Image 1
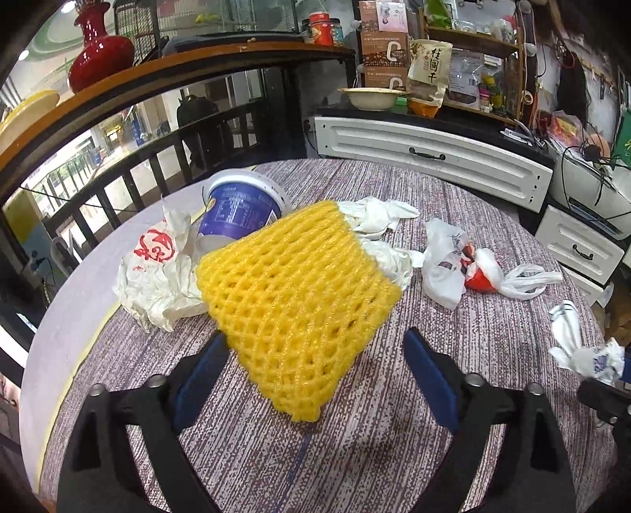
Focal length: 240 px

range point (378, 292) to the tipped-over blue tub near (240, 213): 130 millimeters
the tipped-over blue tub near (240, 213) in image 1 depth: 185 millimeters
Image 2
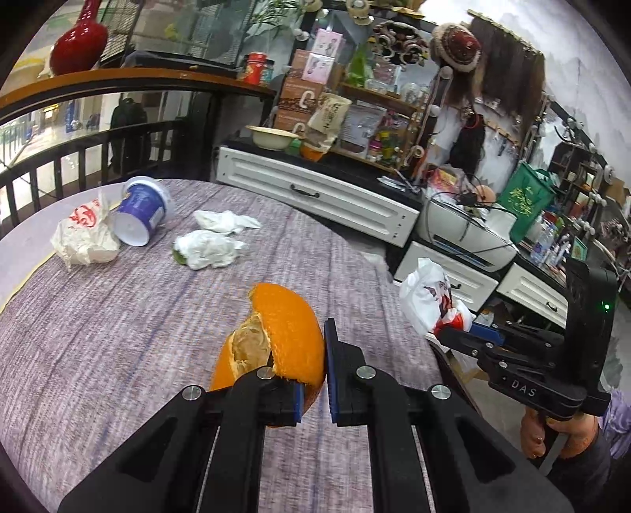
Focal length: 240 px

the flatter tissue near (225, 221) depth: 347 millimeters
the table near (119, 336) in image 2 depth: 167 millimeters
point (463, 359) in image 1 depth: 141 millimeters
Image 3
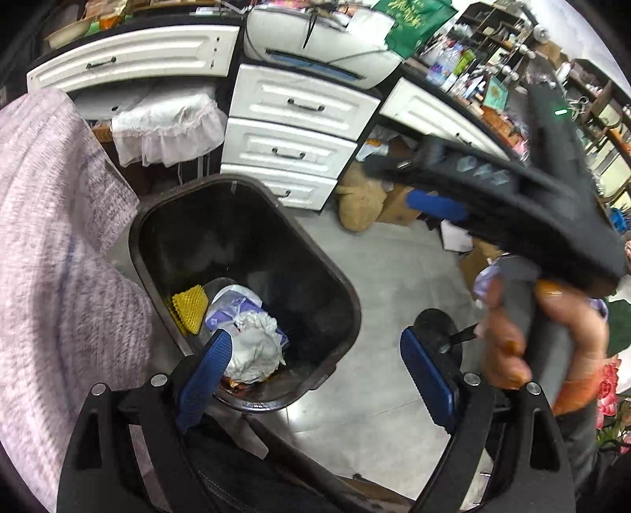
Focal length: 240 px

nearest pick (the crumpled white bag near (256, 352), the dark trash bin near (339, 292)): the dark trash bin
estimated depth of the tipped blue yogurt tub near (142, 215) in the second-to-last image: 242 millimeters
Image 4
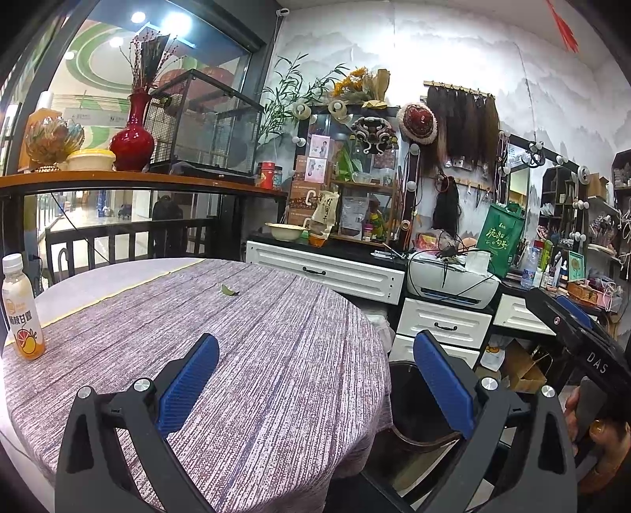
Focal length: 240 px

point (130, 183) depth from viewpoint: 577 millimeters
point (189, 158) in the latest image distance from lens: 947 millimeters
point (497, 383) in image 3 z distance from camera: 110 millimeters
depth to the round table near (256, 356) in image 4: 322 millimeters
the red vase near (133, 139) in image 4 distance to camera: 695 millimeters
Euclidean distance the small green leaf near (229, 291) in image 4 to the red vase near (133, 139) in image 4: 844 millimeters
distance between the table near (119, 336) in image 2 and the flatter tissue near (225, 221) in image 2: 230 millimeters
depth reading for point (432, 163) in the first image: 615 millimeters
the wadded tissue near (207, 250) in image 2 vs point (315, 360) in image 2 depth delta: 178 millimeters
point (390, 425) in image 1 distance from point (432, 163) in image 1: 702 millimeters
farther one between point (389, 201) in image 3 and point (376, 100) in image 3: point (389, 201) in image 3
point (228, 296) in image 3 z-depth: 439 millimeters
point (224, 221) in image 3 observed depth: 382 millimeters
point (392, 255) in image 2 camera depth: 892 millimeters
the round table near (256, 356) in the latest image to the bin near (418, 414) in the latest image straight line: 531 millimeters
